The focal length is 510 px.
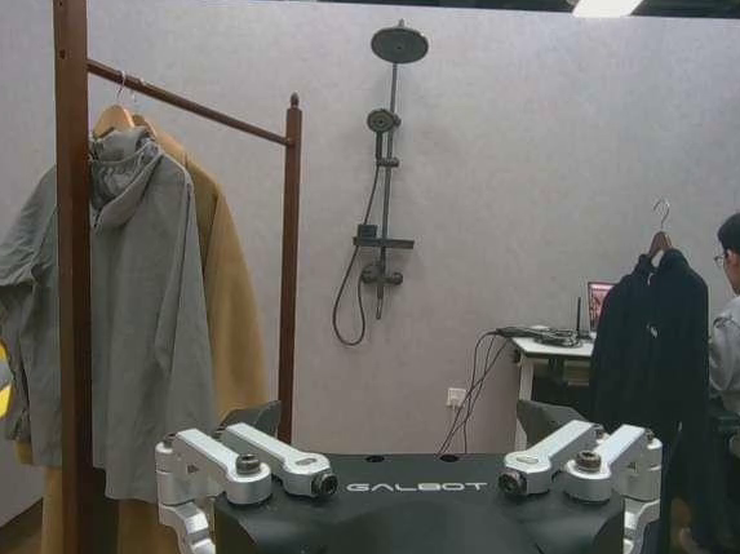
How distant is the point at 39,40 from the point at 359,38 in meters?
1.498

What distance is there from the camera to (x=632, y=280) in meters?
1.460

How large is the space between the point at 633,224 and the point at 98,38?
2.591 meters

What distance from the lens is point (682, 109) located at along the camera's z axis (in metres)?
2.264

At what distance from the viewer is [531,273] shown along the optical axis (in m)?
2.348

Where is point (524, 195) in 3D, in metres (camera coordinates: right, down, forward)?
(0.707, -0.370, 2.326)

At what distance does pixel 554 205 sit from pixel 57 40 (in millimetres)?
2015

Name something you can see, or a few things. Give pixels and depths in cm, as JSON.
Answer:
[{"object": "clothes rack", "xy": [72, 298], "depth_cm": 87.3}, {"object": "garment", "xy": [646, 364], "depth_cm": 137.6}]

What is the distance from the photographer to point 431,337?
2391 mm

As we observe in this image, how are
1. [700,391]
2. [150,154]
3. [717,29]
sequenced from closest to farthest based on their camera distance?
[150,154]
[700,391]
[717,29]

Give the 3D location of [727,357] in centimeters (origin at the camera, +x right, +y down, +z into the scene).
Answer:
(94.7, 21.2, 132.2)

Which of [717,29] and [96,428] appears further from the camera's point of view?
[717,29]

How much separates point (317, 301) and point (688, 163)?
180.2 cm

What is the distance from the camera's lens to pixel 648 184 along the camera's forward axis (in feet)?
7.526

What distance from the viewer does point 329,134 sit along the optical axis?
2.354 meters

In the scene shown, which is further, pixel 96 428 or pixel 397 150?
pixel 397 150

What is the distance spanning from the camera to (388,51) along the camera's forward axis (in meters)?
1.999

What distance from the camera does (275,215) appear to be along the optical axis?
7.845ft
